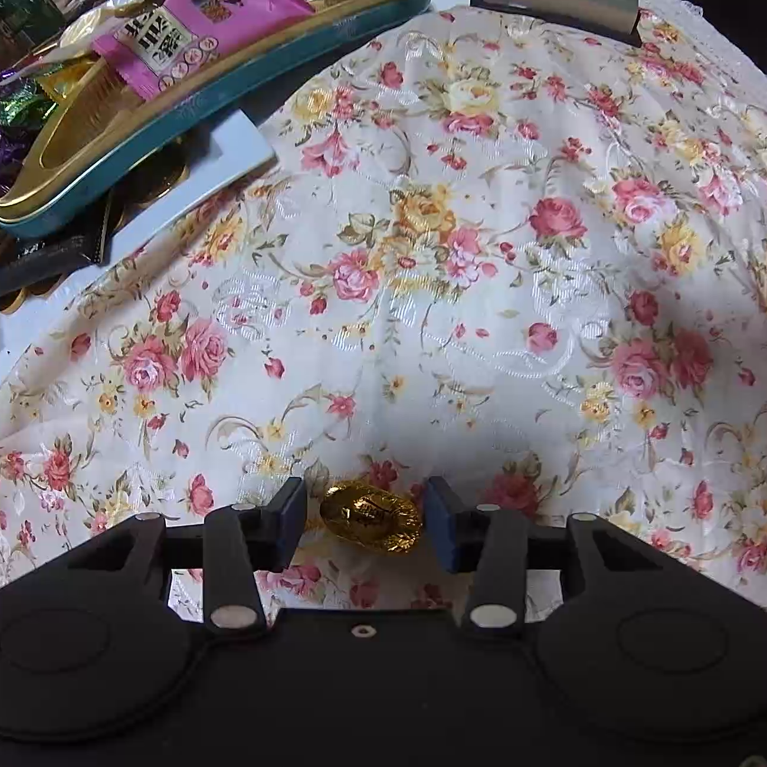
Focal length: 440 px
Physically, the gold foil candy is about 4.0 cm in length.
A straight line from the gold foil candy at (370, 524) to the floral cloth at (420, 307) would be 9.0 cm long.
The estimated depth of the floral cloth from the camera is 18.2 cm.
